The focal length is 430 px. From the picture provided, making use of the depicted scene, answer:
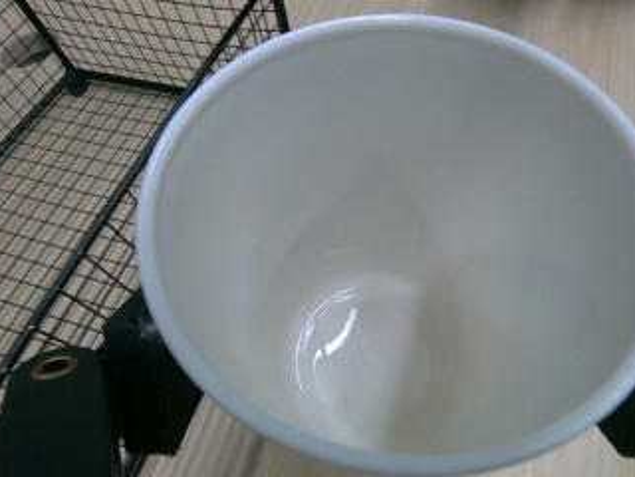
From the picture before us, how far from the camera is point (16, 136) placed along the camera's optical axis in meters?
0.328

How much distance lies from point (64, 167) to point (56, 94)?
0.081 meters

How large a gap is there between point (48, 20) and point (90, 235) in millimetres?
376

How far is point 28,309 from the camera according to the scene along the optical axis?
25.1 centimetres

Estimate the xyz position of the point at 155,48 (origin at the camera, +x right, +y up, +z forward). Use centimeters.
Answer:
(-13.4, 15.7, 36.3)

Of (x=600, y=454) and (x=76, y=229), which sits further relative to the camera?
(x=76, y=229)

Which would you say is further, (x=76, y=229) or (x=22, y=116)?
(x=22, y=116)

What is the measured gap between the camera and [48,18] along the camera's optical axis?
16.24 inches

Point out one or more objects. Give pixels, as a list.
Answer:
- basket mesh (28, 179)
- cup (405, 239)

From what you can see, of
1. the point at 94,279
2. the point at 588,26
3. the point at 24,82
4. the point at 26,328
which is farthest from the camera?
the point at 24,82

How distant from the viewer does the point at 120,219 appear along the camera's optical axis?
27.5cm

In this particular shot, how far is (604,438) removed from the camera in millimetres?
183

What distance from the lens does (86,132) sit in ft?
1.059

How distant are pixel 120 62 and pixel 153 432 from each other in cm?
36.5

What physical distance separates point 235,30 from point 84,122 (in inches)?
7.49

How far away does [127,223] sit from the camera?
27.4 cm

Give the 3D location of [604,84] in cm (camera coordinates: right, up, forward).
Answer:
(20.0, 10.7, 28.9)

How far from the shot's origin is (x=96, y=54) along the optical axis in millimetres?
374
